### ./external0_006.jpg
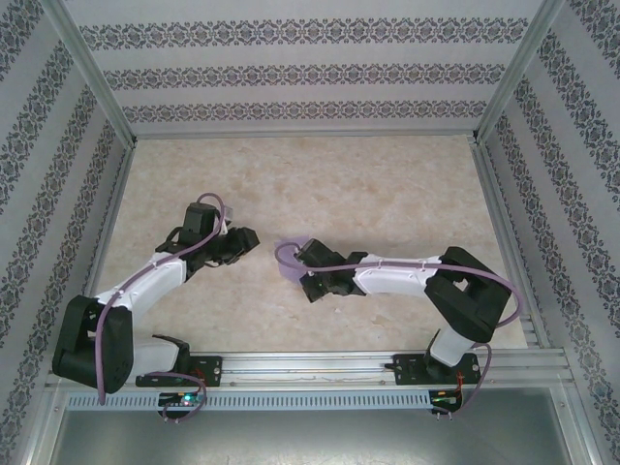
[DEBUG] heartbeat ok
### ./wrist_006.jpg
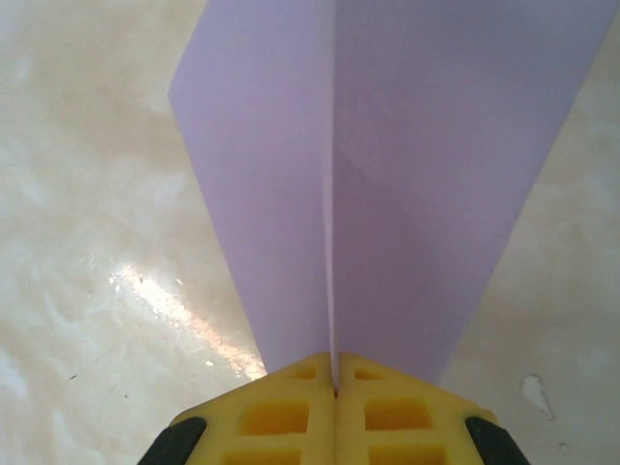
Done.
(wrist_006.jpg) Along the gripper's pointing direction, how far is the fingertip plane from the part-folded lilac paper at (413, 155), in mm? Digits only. 31
